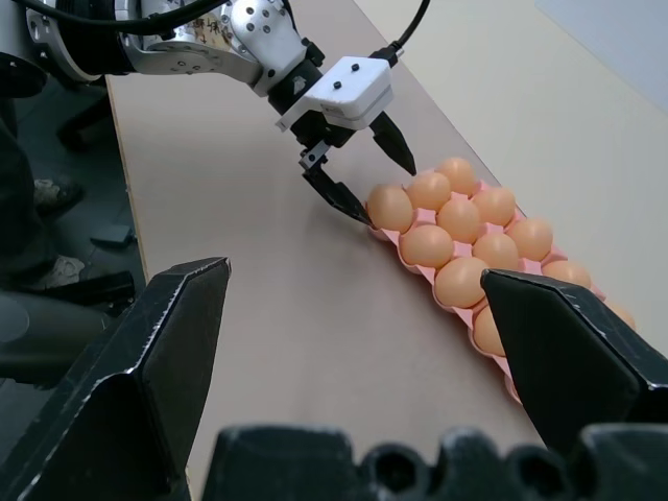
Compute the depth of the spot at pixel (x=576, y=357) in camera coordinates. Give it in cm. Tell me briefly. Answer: Looking through the camera, the spot at pixel (x=576, y=357) is about 6.8 cm away.
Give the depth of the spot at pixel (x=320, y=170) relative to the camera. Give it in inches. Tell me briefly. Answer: Measured from the camera, the spot at pixel (x=320, y=170) is 13.1 in away.
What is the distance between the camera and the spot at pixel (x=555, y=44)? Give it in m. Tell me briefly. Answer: Looking through the camera, the spot at pixel (x=555, y=44) is about 0.727 m away.
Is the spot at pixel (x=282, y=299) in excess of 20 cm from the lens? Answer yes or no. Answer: yes
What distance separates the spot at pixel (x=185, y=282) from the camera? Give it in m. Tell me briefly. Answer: The spot at pixel (x=185, y=282) sits 0.075 m from the camera.
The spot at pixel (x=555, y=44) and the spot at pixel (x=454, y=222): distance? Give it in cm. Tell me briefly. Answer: The spot at pixel (x=555, y=44) and the spot at pixel (x=454, y=222) are 57.6 cm apart.
